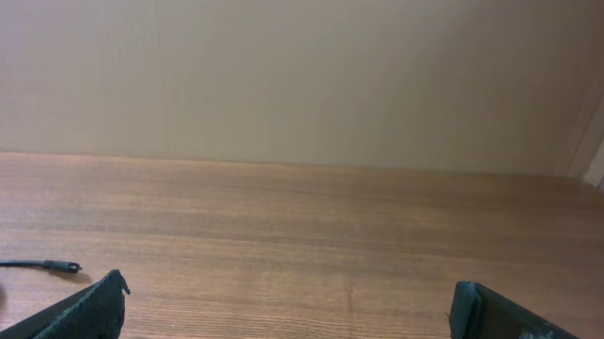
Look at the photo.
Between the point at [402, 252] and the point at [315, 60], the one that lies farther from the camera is the point at [315, 60].
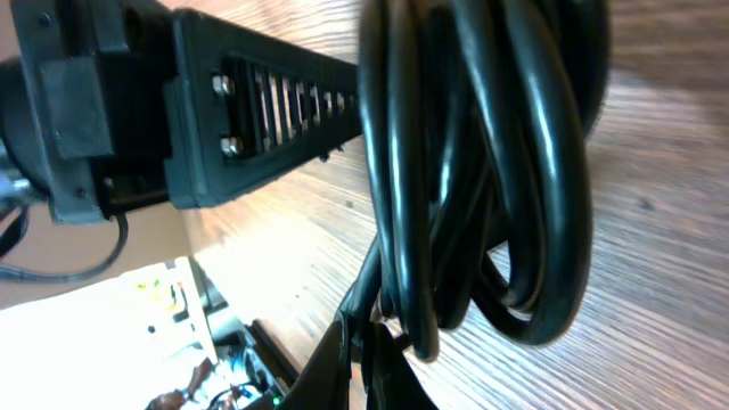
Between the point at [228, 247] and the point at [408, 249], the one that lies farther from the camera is the point at [228, 247].
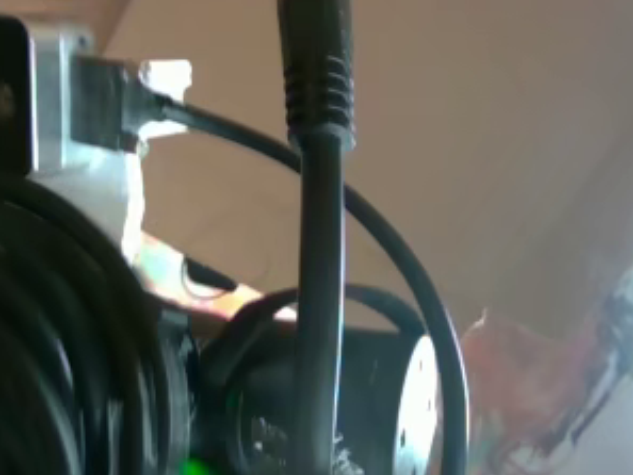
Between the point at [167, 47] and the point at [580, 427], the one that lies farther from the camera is the point at [580, 427].
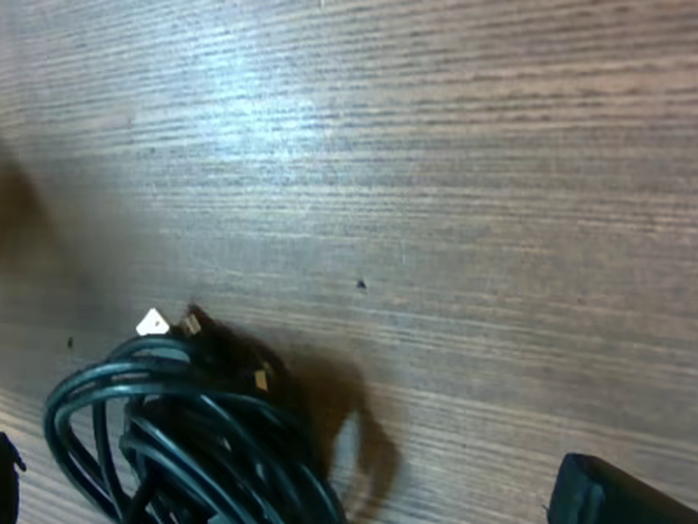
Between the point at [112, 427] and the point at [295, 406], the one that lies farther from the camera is the point at [112, 427].
